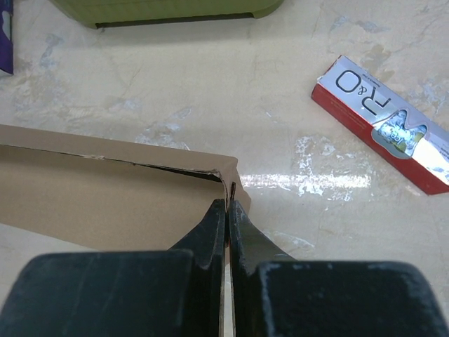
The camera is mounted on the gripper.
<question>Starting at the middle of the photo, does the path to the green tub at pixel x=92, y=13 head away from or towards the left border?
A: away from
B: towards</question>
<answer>B: towards</answer>
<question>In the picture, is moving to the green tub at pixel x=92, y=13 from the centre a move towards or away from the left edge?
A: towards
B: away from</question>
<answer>A: towards</answer>
